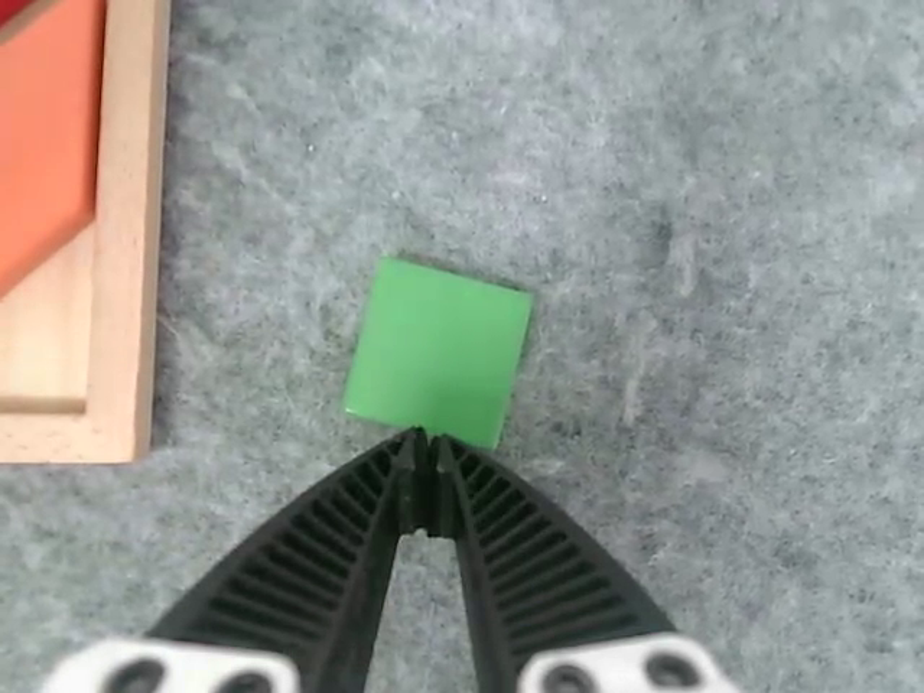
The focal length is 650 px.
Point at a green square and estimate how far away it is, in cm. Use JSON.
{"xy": [441, 340], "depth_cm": 14.6}
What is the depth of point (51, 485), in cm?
13.5
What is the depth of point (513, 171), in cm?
15.4
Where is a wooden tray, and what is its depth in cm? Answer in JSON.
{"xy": [78, 318], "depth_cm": 13.3}
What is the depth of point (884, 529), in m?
0.164
